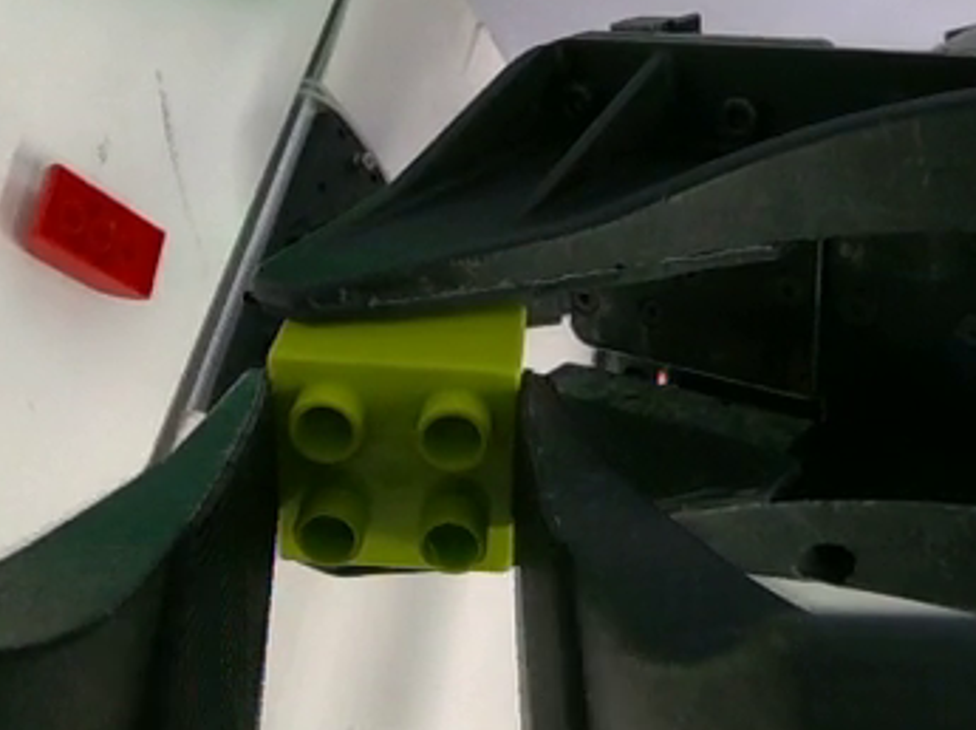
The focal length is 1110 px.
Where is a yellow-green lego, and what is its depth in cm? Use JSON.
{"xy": [397, 439], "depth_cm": 13.9}
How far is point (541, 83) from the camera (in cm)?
18.7
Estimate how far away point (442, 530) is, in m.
0.14
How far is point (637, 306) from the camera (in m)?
0.20
